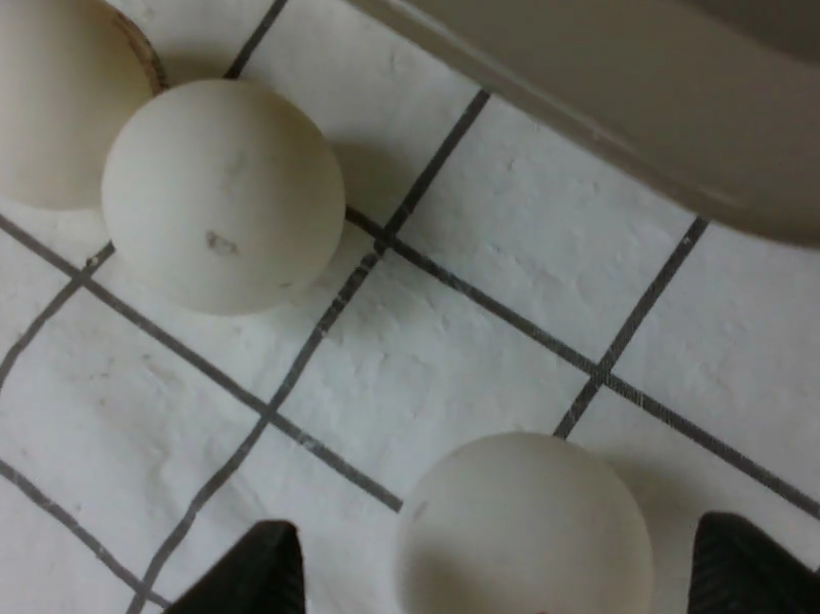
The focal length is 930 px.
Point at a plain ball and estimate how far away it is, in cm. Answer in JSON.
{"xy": [225, 208], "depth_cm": 14.7}
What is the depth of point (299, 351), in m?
0.18
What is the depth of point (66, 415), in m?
0.18
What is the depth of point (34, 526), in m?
0.18
